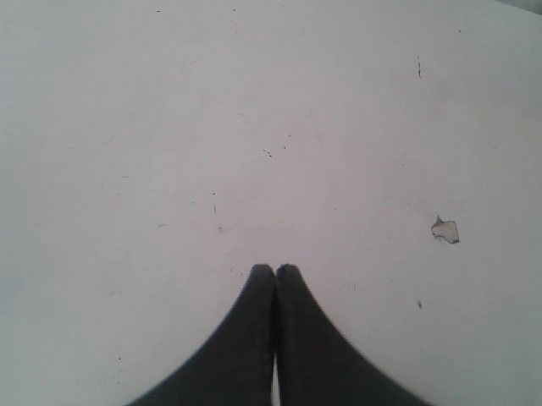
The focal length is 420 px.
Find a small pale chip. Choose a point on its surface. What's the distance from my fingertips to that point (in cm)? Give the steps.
Where the fingertips would meet: pixel (276, 295), depth ≈ 12.0 cm
Small pale chip: pixel (445, 230), depth ≈ 30.8 cm
Ahead = object depth - fingertip depth = 30.8 - 12.0 = 18.8 cm
Right of the fingertips ≈ 12.6 cm
Down from the fingertips ≈ 0.2 cm
Straight-line distance = sqrt(ahead^2 + right^2 + down^2) = sqrt(18.8^2 + 12.6^2 + 0.2^2) = 22.6 cm
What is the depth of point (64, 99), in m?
0.317
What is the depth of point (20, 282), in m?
0.223
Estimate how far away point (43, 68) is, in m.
0.335
